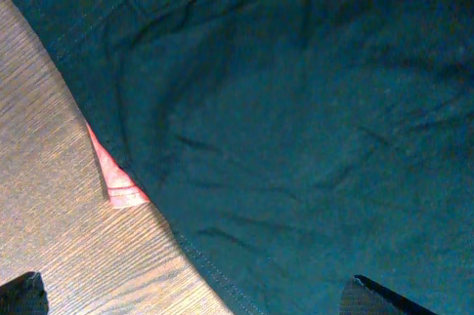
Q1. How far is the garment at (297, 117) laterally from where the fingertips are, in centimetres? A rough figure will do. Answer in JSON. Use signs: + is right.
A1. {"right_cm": 8}

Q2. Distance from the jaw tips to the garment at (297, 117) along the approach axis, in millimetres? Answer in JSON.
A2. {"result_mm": 158}

